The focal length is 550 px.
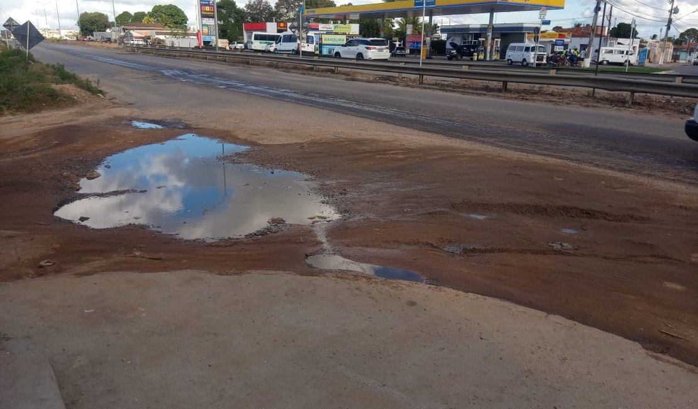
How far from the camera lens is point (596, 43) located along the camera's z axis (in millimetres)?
71250

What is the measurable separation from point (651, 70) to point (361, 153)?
47.4 m

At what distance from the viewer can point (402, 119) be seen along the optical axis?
49.6 ft

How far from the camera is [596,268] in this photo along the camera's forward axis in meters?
5.43

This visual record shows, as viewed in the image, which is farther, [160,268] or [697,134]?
[697,134]

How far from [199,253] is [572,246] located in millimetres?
4072

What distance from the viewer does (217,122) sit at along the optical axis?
14.9 meters

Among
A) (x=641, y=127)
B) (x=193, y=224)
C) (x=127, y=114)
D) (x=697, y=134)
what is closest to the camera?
(x=193, y=224)

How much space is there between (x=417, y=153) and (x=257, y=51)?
60.4 metres

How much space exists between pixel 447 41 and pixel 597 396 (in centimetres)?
6960

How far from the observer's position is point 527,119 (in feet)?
49.3

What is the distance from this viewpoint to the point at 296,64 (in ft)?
135

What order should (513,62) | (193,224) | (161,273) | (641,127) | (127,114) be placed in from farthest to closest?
(513,62) → (127,114) → (641,127) → (193,224) → (161,273)

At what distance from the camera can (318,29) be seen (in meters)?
66.2

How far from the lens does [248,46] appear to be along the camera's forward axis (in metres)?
74.7

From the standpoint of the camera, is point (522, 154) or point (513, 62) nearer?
point (522, 154)

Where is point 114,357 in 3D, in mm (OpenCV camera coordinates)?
(-1599, 1045, 3723)

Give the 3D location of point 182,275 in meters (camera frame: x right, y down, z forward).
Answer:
(-1.58, 0.67, 5.15)

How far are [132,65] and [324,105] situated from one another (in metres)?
30.3

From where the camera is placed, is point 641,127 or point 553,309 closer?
point 553,309

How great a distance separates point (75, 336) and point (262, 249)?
229 centimetres

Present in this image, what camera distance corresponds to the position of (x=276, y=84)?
26.3 metres

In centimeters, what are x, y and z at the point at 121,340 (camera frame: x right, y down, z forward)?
(-165, 99, 395)
